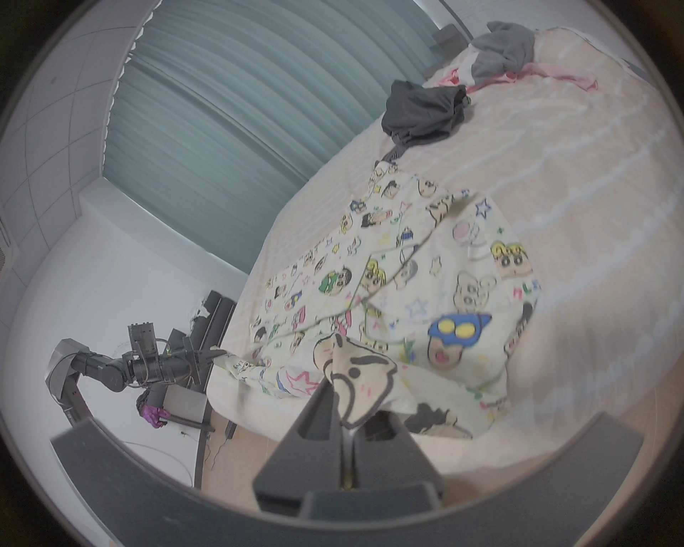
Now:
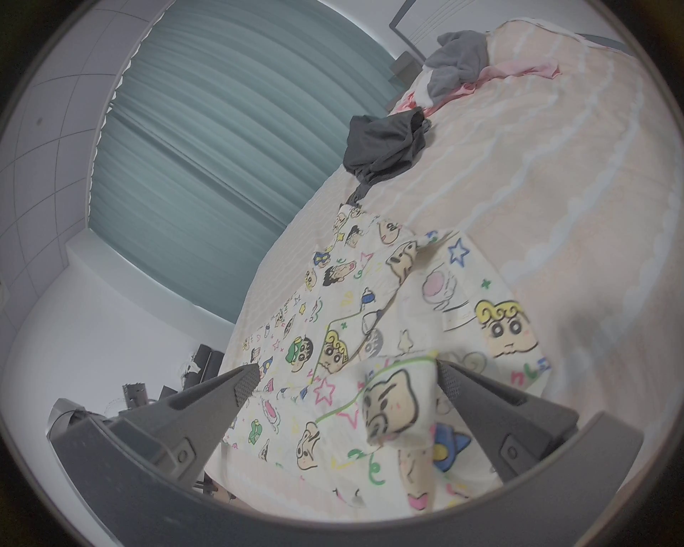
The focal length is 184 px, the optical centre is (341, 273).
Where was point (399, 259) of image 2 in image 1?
[437, 206]
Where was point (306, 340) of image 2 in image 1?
[344, 270]
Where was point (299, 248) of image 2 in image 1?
[326, 199]
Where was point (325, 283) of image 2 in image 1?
[363, 225]
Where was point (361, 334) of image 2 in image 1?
[399, 263]
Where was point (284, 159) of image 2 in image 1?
[312, 112]
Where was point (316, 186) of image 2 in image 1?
[342, 142]
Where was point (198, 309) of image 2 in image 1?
[211, 256]
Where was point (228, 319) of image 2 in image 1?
[241, 268]
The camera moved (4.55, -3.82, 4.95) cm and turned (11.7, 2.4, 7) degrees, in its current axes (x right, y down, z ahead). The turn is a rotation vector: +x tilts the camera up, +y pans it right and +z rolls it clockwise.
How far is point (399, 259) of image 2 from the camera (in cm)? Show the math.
In image 1: (437, 206)
Lens distortion: too large to triangulate
Estimated depth ≈ 17.7 cm
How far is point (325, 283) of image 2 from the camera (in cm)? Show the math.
In image 1: (363, 225)
Lens distortion: small
With the camera's turn undone = (363, 225) rotated by (-11.7, -2.4, -7) degrees = (351, 262)
Disparity in x = 351 - 325 = 26 px
Pixels from centre = 351 - 341 = 10 px
Depth = (focal length * move right - pixels from centre * move ahead) / disparity = (184 * 4.55 - 10 * 4.95) / 26 = (837.2 - 49.5) / 26 = 787.7 / 26 = 30.3 cm
